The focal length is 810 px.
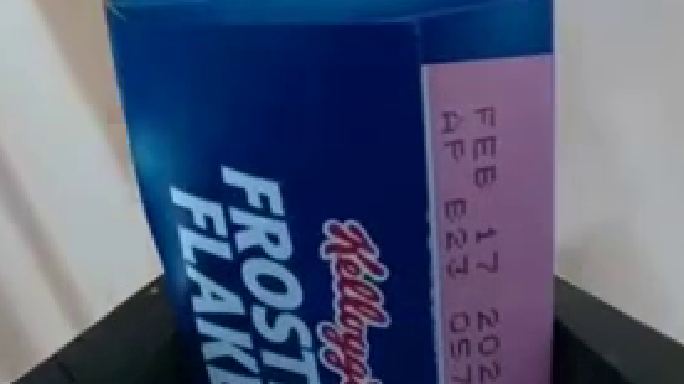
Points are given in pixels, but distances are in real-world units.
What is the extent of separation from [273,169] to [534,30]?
2.5 cm

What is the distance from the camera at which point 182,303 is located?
78mm

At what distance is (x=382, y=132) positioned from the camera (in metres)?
0.069

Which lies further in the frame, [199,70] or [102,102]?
[102,102]

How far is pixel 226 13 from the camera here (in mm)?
68

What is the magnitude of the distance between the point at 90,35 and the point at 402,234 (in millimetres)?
190

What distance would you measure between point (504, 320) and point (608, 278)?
0.550 feet

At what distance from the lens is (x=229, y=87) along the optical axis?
7.0 centimetres

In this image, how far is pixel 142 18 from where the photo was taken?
69 mm

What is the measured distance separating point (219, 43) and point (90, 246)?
19.8cm

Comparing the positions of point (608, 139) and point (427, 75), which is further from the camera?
point (608, 139)

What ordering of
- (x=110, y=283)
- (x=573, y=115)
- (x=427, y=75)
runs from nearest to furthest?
(x=427, y=75) → (x=573, y=115) → (x=110, y=283)

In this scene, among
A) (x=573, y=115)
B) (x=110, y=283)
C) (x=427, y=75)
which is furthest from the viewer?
(x=110, y=283)

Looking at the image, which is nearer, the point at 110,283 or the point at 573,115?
the point at 573,115

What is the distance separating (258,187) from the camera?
73 mm

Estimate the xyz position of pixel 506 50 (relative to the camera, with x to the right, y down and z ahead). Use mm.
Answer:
(14, -12, 68)

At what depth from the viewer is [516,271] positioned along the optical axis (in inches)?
2.99

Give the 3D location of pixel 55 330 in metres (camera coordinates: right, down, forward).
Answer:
(-0.095, 0.046, 0.259)

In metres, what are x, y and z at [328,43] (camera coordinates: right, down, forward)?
(-0.001, -0.012, 0.067)

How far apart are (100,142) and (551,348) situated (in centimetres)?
18.8

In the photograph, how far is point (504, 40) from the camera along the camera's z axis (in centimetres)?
6.7

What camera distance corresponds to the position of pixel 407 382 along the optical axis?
0.255 ft
